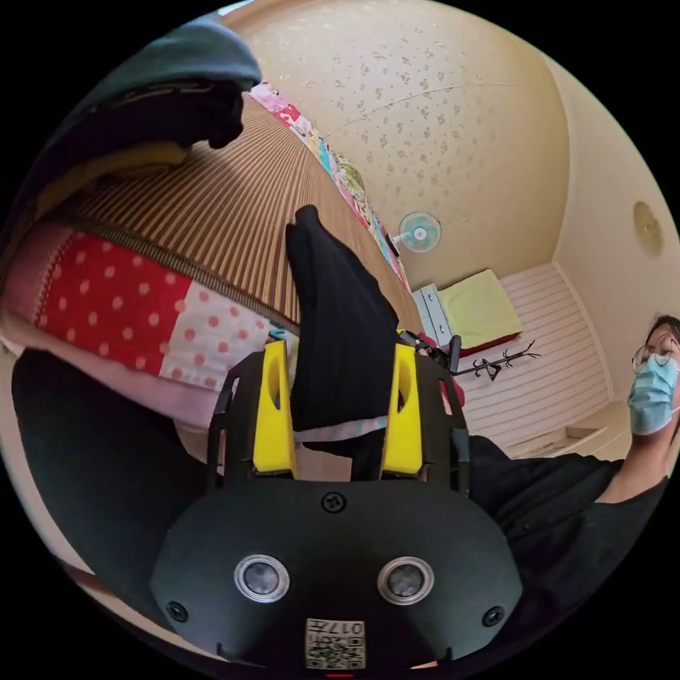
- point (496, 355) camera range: 274cm
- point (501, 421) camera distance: 251cm
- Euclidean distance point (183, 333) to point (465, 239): 333cm
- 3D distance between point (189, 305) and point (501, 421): 381cm
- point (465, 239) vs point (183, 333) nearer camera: point (183, 333)
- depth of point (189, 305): 15cm
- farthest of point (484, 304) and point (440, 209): point (484, 304)
